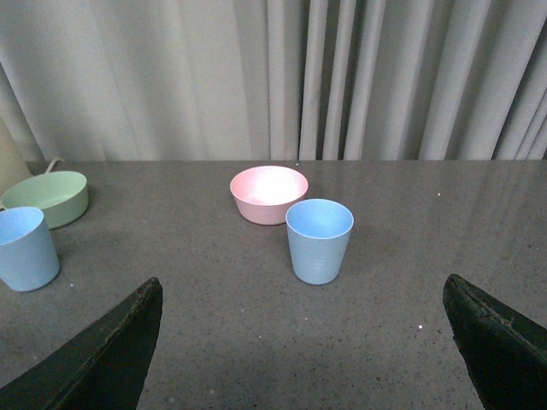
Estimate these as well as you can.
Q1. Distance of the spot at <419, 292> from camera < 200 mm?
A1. No

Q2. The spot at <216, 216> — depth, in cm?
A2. 53.5 cm

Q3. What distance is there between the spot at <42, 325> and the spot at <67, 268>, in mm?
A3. 91 mm

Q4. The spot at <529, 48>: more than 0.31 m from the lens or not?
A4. Yes

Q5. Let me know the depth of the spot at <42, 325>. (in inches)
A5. 14.3 in

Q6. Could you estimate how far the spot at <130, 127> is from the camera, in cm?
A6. 67.8 cm

